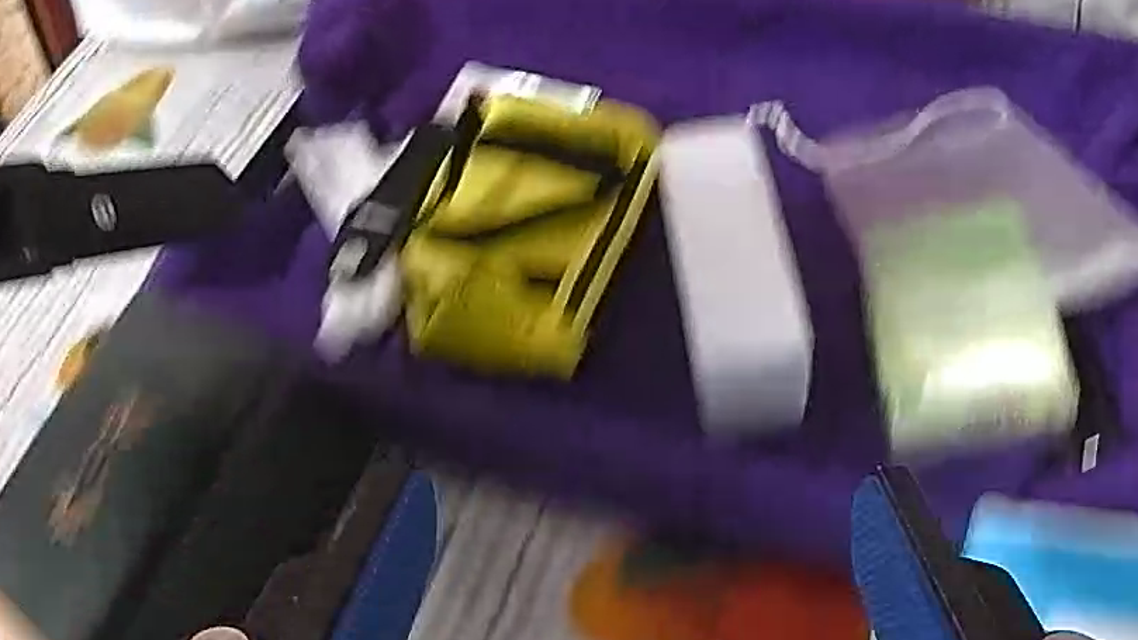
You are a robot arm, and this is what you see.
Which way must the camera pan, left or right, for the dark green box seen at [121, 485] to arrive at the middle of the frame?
left
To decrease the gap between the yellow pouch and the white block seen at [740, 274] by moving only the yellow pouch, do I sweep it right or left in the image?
right
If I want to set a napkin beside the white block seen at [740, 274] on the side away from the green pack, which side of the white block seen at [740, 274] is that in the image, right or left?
left
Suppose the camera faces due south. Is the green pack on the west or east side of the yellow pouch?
west
